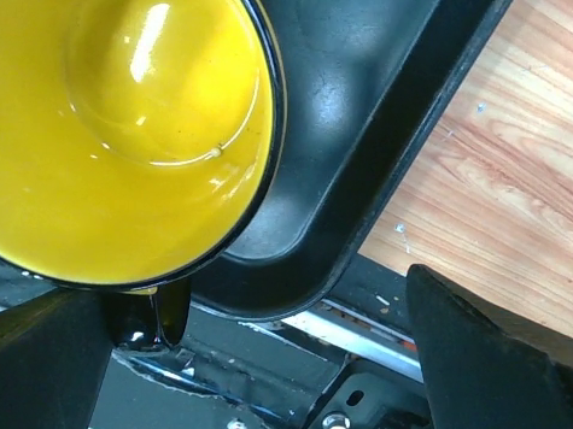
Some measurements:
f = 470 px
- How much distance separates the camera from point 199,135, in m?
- 0.168 metres
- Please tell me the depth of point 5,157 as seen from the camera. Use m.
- 0.130 metres
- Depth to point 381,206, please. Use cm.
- 17.0 centimetres
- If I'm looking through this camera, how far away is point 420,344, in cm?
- 13.8 centimetres
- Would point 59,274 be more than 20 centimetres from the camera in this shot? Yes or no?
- No
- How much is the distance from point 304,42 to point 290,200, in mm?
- 62 millimetres
